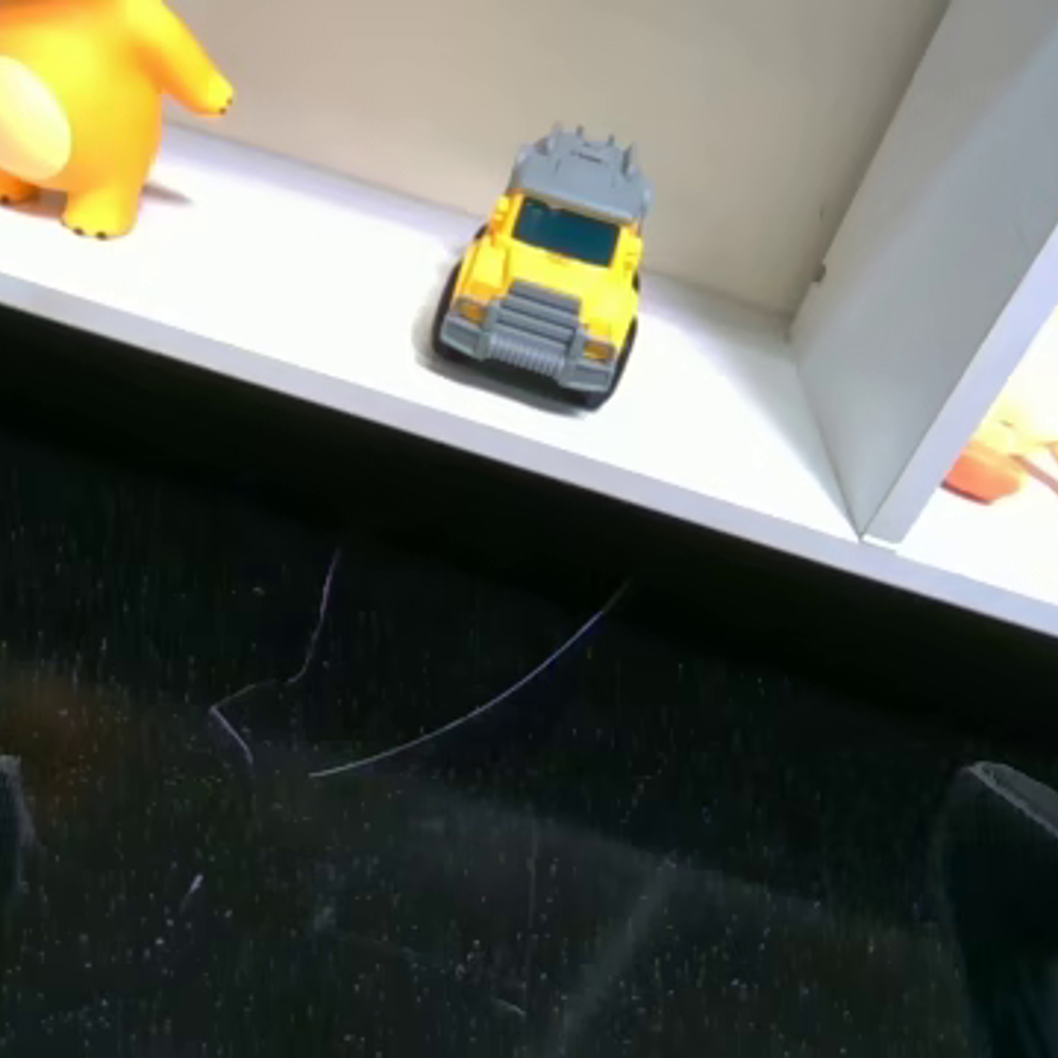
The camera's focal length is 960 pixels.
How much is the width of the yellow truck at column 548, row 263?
5.3 centimetres.
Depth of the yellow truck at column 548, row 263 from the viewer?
29.4 centimetres.
